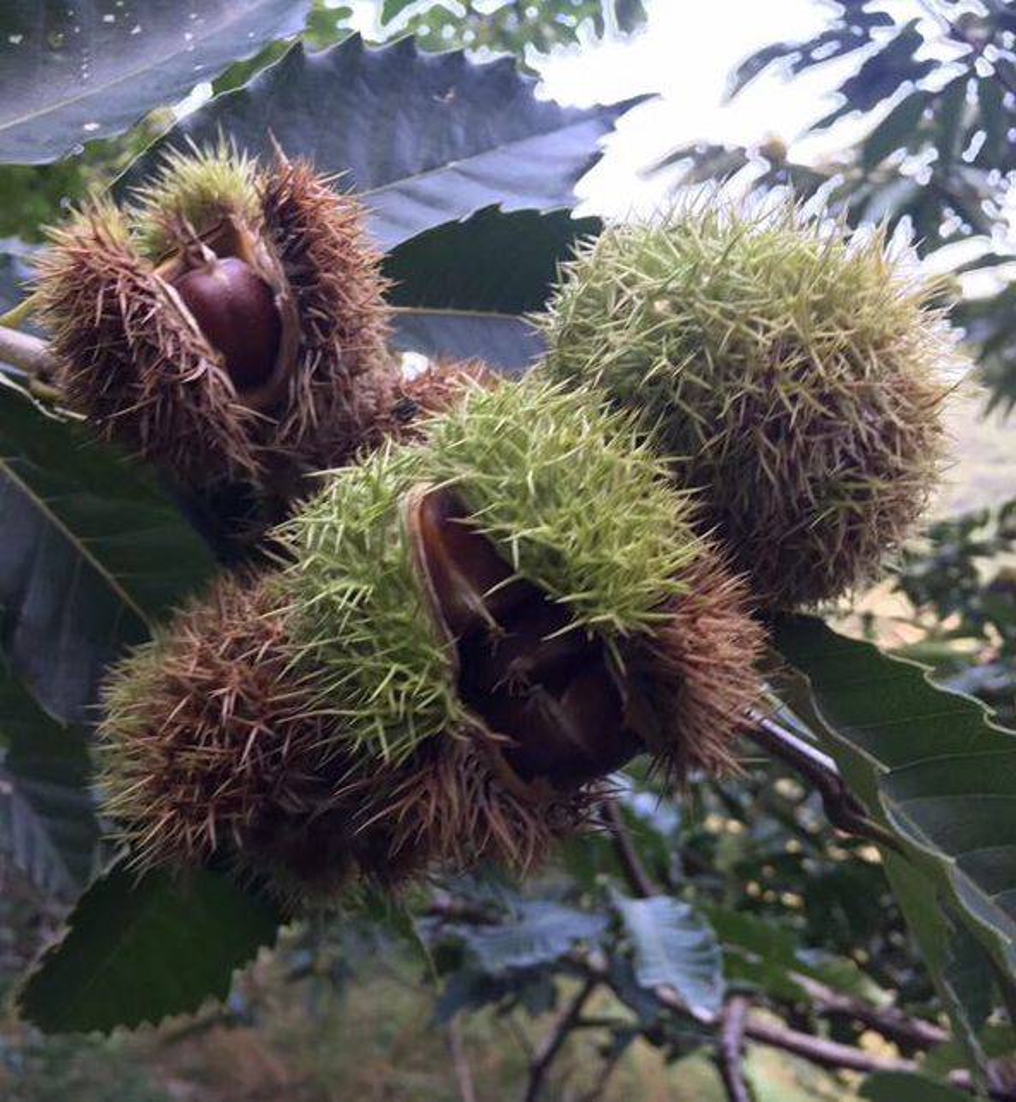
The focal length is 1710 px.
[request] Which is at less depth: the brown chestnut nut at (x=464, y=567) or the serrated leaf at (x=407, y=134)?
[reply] I'd say the brown chestnut nut.
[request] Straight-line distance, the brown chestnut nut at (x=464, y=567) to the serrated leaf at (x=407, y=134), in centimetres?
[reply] Roughly 14.2 cm.
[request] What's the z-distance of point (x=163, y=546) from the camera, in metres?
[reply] I'd say 0.313 m.
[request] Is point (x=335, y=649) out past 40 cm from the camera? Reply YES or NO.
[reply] NO
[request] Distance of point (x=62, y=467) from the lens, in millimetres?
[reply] 325 mm from the camera.
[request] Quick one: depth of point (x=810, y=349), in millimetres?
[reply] Somewhere near 249 mm.
